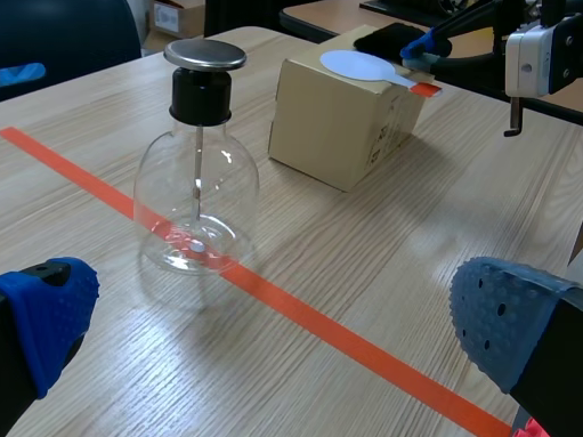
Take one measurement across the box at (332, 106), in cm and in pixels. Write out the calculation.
Real size: about 13.4 cm
Endpoints: (296, 56), (374, 164)
Size in pixels = sqrt((374 - 296)^2 + (164 - 56)^2) = 133 px
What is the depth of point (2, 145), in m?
0.460
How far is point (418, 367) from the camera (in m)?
0.302
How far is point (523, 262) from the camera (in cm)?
39.4
